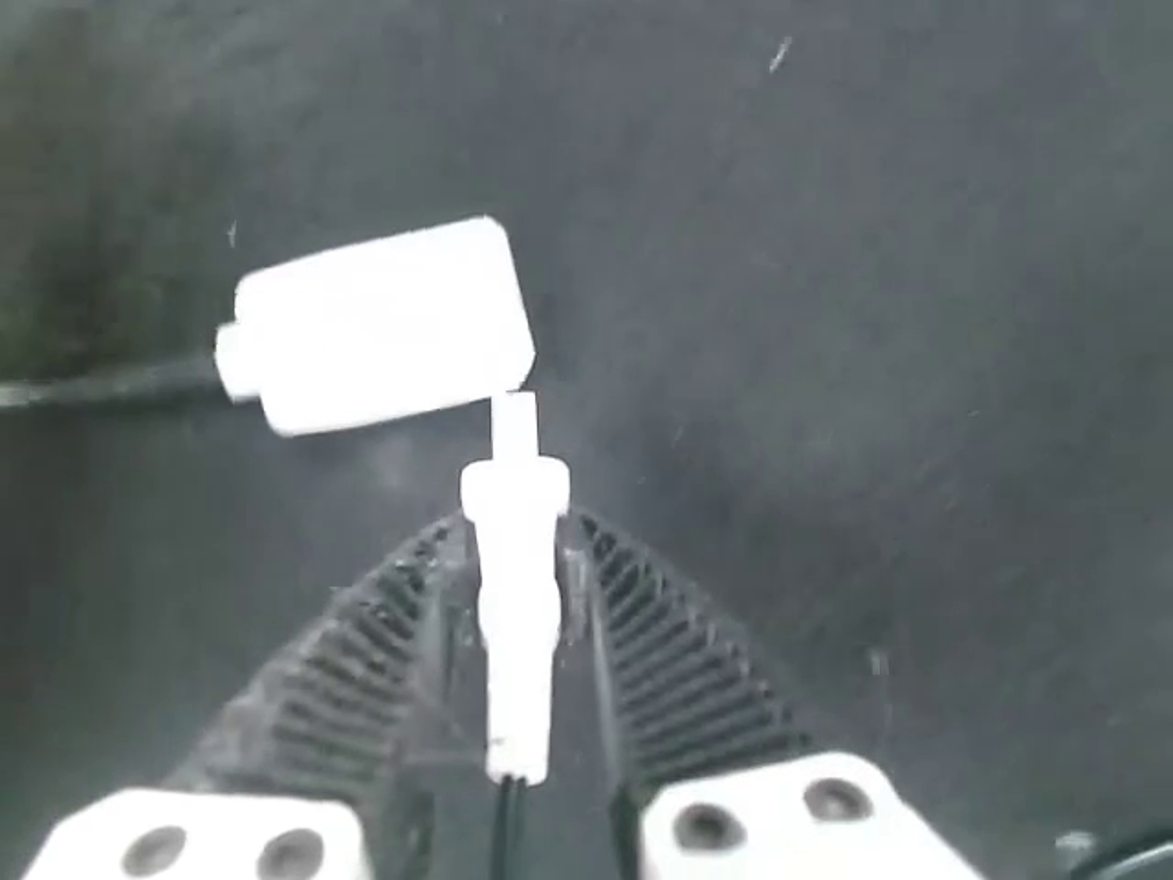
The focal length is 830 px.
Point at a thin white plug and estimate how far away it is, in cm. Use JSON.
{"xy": [514, 615], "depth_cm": 11.9}
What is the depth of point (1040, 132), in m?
0.163
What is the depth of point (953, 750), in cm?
18.5
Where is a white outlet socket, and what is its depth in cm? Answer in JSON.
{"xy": [380, 332], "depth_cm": 14.6}
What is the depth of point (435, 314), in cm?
14.5
